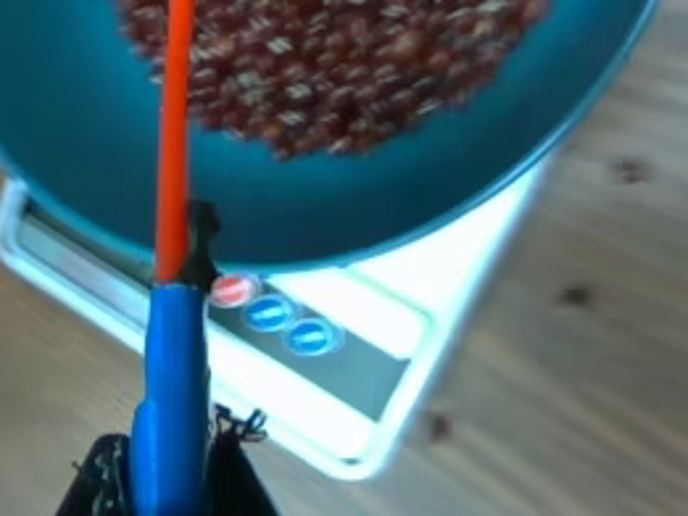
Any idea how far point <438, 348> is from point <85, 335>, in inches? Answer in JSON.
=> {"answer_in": 5.1}
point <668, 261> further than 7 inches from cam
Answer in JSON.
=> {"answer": true}
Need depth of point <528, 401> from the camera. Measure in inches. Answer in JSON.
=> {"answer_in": 10.4}
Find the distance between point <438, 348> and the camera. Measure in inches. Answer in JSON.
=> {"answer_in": 9.8}
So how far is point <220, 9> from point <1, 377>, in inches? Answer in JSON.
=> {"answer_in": 7.1}
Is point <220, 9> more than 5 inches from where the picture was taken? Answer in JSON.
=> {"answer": true}
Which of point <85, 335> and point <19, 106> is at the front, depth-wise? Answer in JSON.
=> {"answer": "point <19, 106>"}
